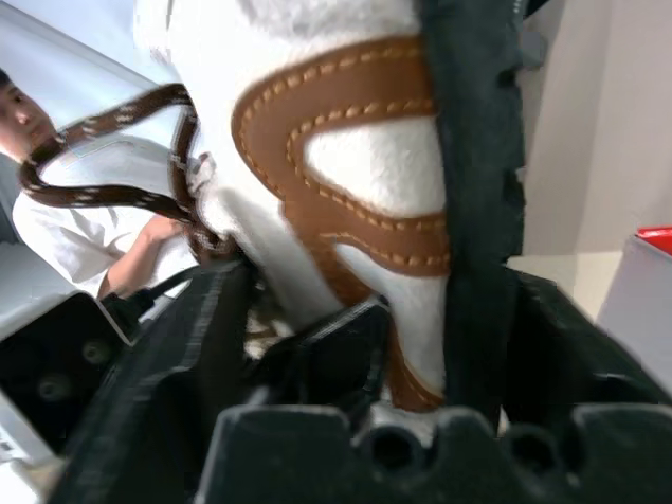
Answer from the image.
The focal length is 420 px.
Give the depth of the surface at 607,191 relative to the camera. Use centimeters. 31.0
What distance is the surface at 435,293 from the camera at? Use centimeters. 7.4
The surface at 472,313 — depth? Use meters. 0.073
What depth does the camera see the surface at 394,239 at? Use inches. 2.8
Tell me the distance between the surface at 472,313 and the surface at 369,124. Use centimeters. 3.7
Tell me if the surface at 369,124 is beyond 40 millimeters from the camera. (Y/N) Y.
